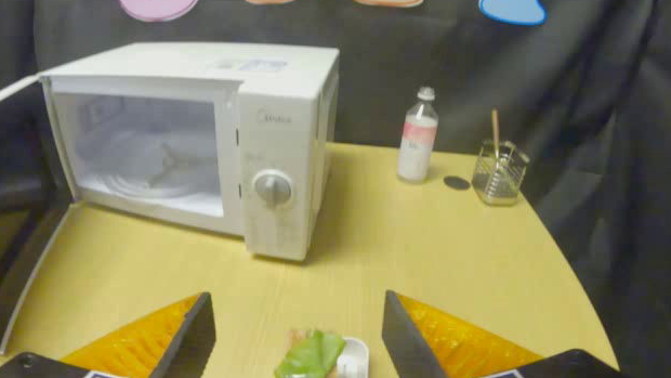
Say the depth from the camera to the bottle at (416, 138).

594 mm.

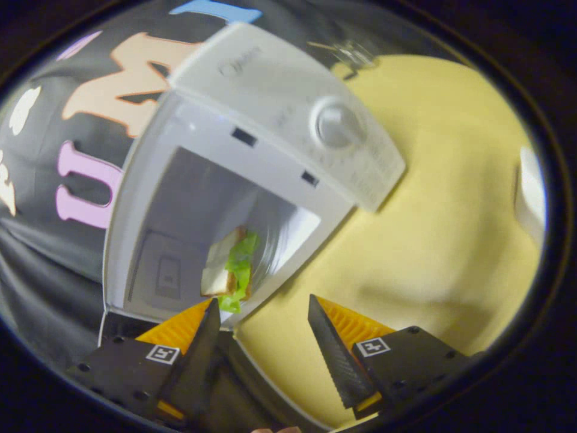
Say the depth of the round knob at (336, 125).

127 mm.

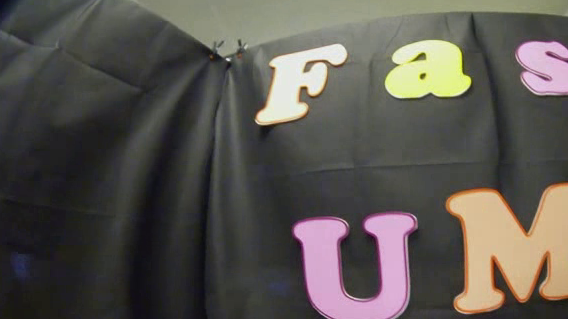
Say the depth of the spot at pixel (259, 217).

839 mm.

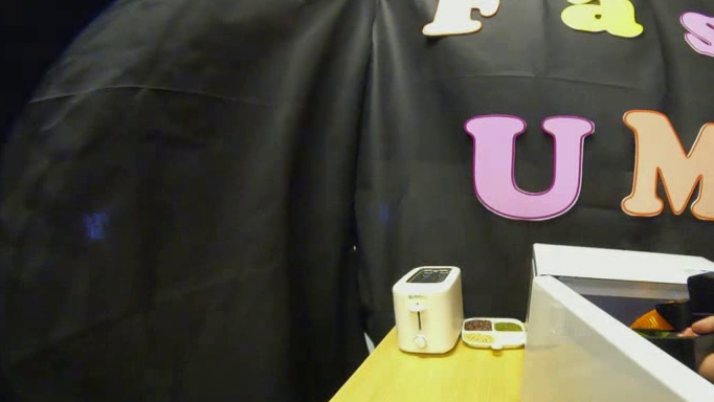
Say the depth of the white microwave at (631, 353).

158 mm.

